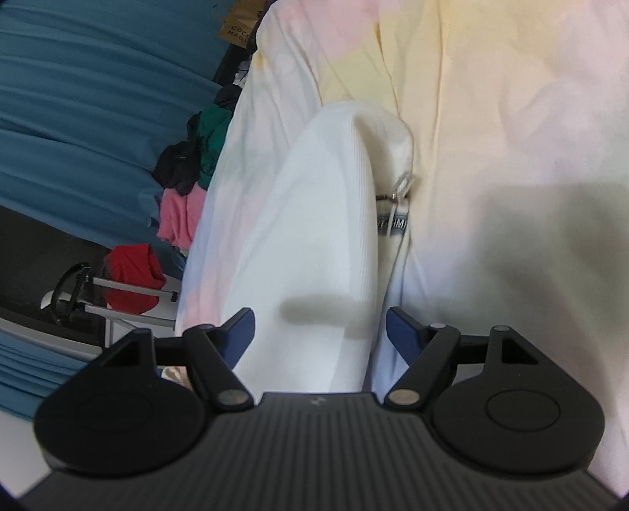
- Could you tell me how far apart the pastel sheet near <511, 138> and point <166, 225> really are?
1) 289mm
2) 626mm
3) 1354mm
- 3
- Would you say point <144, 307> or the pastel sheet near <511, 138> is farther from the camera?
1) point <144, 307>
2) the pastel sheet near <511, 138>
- 1
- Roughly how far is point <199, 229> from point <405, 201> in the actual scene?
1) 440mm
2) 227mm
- 1
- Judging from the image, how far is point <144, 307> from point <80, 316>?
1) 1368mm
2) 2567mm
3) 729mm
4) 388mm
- 3
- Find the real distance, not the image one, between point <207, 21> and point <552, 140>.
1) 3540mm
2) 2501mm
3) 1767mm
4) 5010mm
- 3
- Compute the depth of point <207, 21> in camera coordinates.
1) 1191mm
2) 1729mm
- 1
